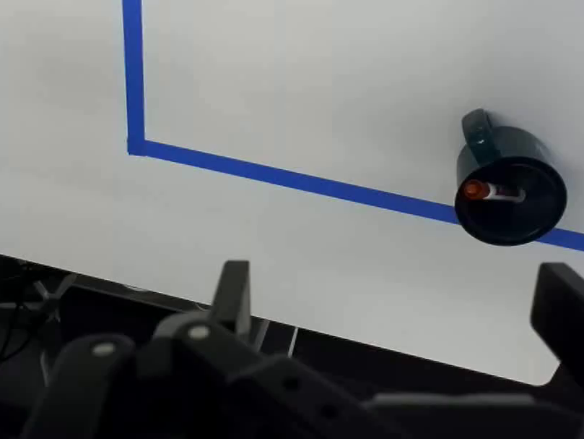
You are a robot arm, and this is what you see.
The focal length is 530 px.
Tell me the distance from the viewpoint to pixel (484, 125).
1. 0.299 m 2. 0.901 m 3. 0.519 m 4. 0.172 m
3
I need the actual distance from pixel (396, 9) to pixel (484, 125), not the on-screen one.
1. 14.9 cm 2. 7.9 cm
1
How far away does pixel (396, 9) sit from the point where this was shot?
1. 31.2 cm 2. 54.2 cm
2
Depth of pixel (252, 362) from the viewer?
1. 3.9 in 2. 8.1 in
1
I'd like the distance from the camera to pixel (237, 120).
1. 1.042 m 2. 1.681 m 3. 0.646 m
3
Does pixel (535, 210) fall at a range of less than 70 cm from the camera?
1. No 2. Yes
2
